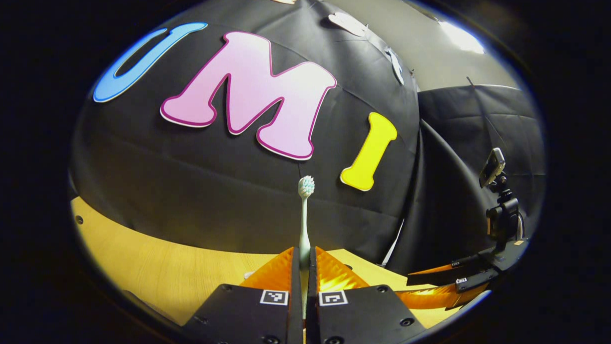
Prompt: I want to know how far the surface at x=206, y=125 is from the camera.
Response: 10.1 inches

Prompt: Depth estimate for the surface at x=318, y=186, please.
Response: 17.5 inches

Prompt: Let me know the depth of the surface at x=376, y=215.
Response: 24.4 inches

